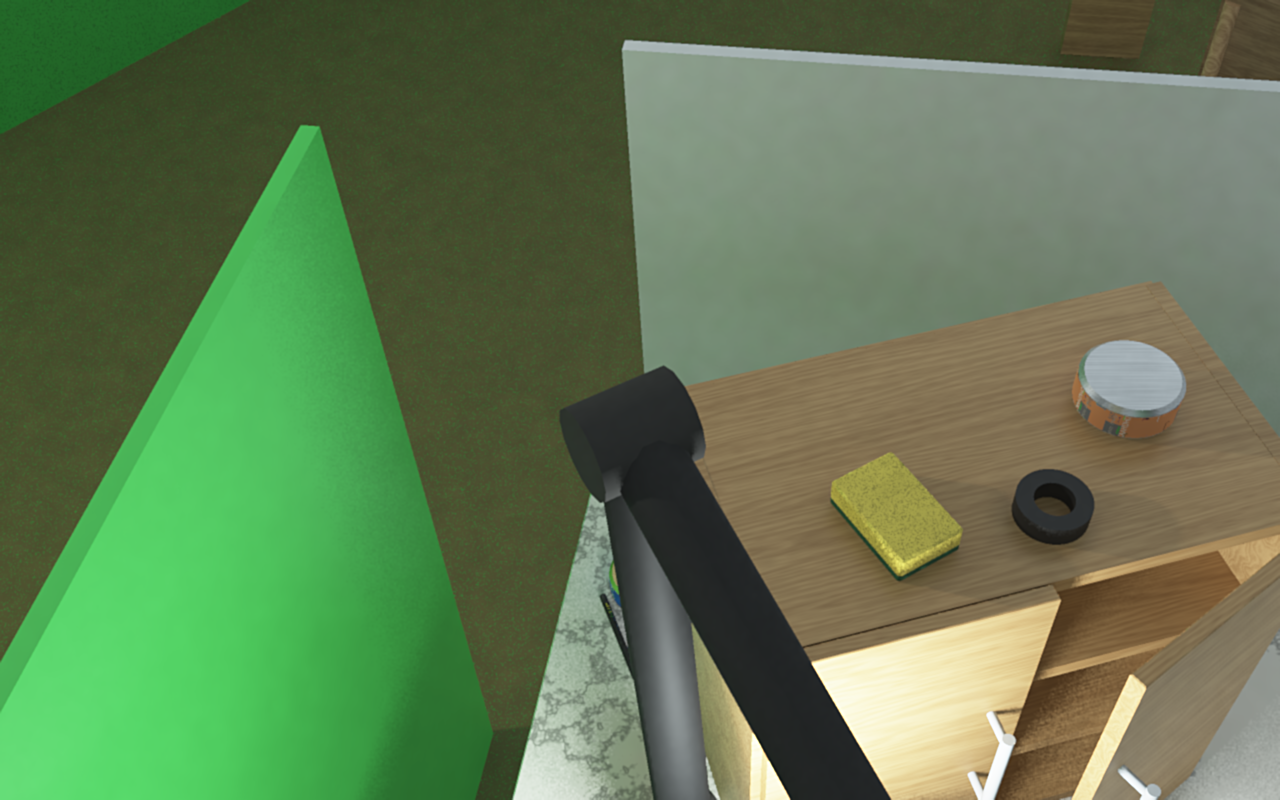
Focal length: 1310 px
### Next: the pen at pixel (616, 630) or the can at pixel (1128, 389), which is closer to the camera?
[A] the can
[B] the pen
A

### Need to know the nearer one: the sponge at pixel (895, 516) or the point at (1221, 717).
[A] the sponge at pixel (895, 516)
[B] the point at (1221, 717)
A

### how much farther is the point at (936, 324) compared to the point at (606, 601)
I need it in metres. Round it.
0.3 meters

### How far from the camera would you say the point at (1044, 598) is?
[A] 1.5 meters
[B] 1.0 meters
B

